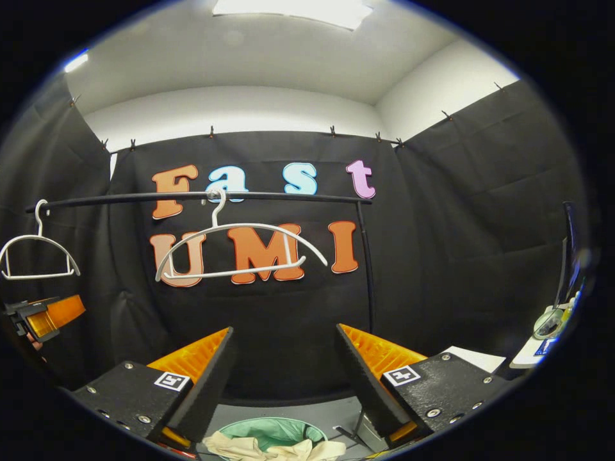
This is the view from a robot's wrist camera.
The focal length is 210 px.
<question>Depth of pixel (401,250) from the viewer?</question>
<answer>approximately 132 cm</answer>
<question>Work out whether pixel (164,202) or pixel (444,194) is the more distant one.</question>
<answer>pixel (444,194)</answer>
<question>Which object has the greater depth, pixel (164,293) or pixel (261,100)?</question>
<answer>pixel (261,100)</answer>
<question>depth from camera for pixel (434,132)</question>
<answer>approximately 122 cm</answer>
